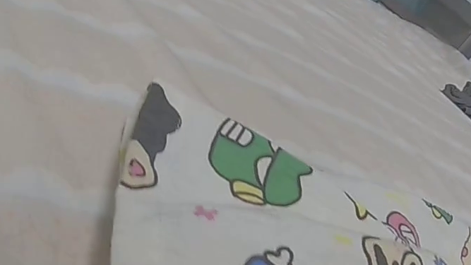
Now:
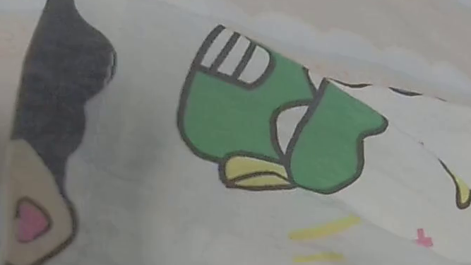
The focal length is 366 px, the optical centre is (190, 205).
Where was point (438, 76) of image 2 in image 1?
[344, 170]
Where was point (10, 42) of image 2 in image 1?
[93, 114]
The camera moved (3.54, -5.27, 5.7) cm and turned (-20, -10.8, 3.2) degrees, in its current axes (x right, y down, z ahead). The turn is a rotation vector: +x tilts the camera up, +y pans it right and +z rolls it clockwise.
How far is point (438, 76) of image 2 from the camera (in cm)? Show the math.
Match in image 1: (344, 170)
Lens distortion: too large to triangulate
Depth by eye ≈ 14.2 cm
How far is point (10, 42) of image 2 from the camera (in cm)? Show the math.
Match in image 1: (93, 114)
Lens distortion: too large to triangulate
Depth by eye ≈ 10.2 cm
